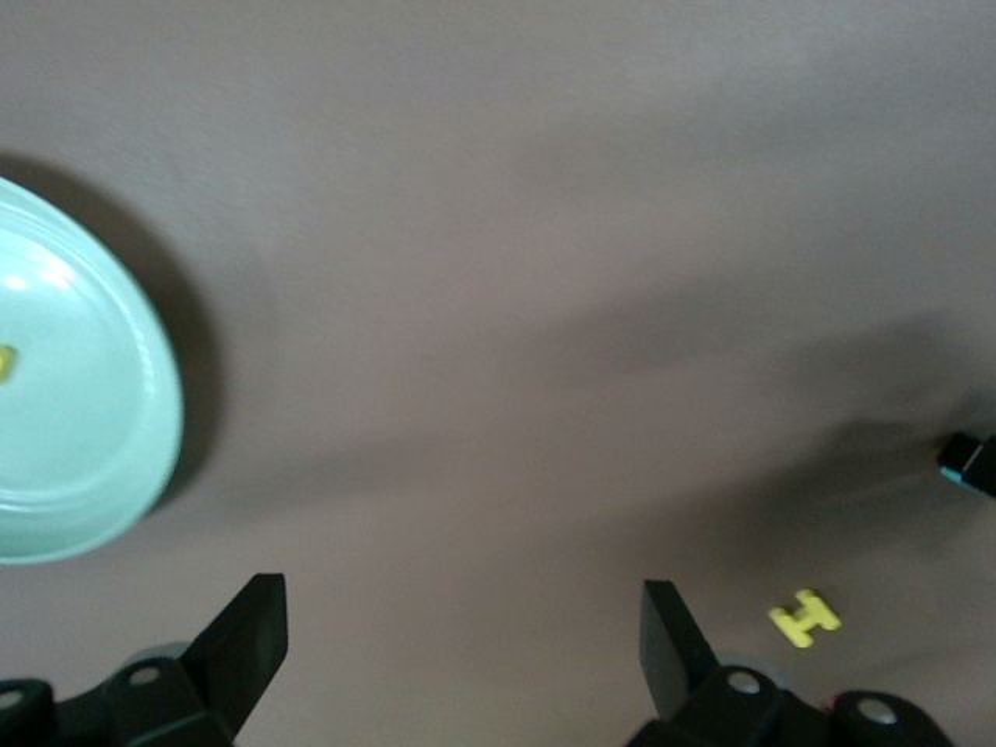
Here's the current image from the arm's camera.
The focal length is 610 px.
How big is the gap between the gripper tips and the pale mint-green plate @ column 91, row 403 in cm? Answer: 24.6 centimeters, roughly.
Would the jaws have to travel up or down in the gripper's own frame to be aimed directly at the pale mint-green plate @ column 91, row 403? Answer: Shift up.
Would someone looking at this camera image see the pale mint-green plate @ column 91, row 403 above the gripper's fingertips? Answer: Yes.
